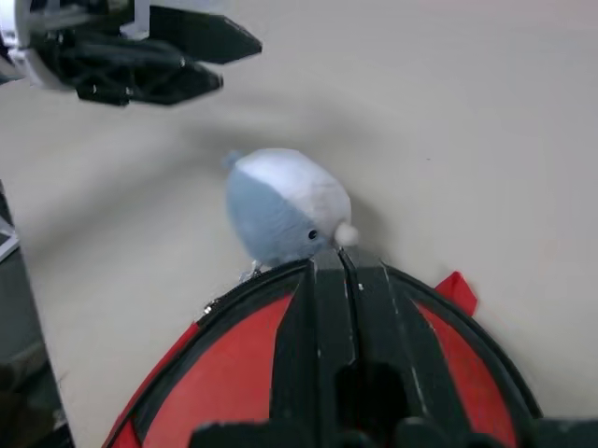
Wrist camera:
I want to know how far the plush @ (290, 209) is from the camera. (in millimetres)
That's 194 mm.
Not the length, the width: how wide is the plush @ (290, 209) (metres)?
Approximately 0.067 m.
